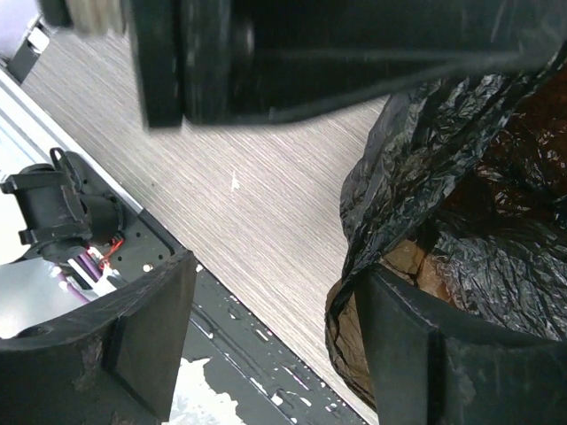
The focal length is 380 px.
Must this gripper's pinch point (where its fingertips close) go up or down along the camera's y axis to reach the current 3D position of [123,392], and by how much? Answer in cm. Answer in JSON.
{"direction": "down", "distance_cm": 2.0}

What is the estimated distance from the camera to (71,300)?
49.8 centimetres

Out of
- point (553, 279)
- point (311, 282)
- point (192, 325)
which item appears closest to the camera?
point (553, 279)

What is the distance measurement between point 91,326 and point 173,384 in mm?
56

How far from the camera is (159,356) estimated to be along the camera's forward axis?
108 mm

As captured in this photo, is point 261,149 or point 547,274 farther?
point 261,149

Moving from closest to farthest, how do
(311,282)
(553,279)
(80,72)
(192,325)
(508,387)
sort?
(508,387)
(553,279)
(311,282)
(192,325)
(80,72)

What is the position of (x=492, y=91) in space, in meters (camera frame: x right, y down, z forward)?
(0.056, -0.032, 0.102)

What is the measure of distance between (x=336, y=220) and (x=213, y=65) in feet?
1.26

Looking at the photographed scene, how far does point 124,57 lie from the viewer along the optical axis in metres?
0.48

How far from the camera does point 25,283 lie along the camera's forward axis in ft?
1.69

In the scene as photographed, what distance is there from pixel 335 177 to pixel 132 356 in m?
0.35

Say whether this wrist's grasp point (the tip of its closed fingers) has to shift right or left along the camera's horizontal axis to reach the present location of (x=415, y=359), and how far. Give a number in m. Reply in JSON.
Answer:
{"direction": "right", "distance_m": 0.033}

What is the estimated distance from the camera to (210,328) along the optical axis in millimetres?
458

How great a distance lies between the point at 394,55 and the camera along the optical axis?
6.7 centimetres

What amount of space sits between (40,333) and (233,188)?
0.38 metres

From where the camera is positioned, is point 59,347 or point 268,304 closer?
point 59,347

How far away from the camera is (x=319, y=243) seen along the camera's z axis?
0.43 metres

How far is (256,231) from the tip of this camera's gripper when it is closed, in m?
0.30

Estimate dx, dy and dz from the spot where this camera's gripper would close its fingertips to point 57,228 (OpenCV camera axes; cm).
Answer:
(-20.5, -0.5, 20.1)

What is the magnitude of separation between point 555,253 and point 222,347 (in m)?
0.35

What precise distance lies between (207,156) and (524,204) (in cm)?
32.8

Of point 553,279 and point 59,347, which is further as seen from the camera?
point 553,279

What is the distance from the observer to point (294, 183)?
0.43 metres

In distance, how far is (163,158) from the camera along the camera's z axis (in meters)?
0.47

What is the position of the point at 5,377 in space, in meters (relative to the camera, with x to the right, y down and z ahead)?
(-0.036, 0.022, 0.049)

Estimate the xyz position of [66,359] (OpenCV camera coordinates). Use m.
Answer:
(-0.035, 0.024, 0.061)
